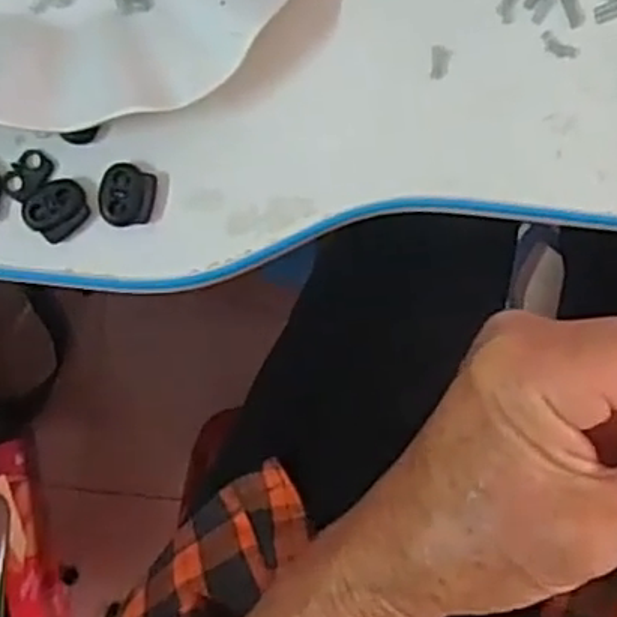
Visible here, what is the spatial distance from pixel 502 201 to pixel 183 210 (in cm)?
11.3

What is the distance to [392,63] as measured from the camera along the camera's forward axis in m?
0.311

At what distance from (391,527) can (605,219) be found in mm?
138

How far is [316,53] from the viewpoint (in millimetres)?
310

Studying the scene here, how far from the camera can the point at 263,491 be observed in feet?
1.385

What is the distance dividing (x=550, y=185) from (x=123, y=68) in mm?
154

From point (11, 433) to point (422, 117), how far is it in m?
0.726

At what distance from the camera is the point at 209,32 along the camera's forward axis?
0.289 m

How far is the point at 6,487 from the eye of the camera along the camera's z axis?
831 millimetres

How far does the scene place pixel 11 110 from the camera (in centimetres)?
28.7

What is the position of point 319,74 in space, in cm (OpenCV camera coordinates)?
(0.4, -8.4, 31.0)

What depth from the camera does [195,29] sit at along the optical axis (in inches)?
11.46

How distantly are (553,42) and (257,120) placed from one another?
4.34 inches

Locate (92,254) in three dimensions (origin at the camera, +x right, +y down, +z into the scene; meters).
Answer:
(-0.074, -0.019, 0.307)

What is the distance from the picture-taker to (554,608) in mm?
428

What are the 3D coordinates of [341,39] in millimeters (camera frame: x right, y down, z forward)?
(12, -97, 310)

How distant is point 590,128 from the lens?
0.310m
